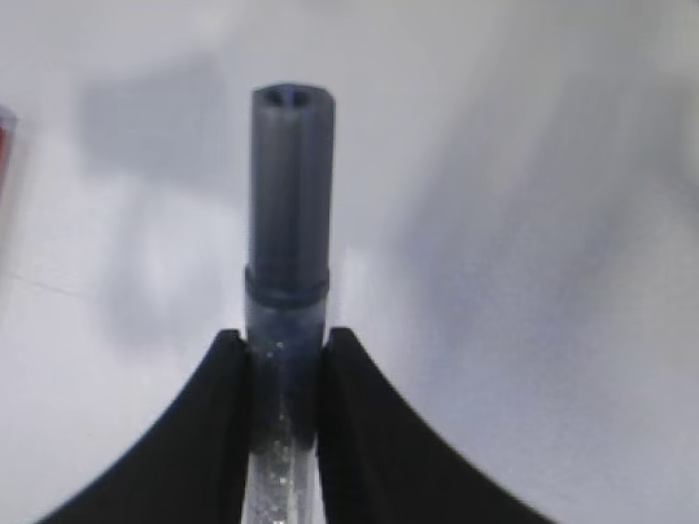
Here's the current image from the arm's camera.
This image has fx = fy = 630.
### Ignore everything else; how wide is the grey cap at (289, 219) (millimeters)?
12 millimeters

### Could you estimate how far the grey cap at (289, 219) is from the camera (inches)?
3.6 inches

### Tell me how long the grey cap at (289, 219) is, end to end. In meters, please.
0.034 meters

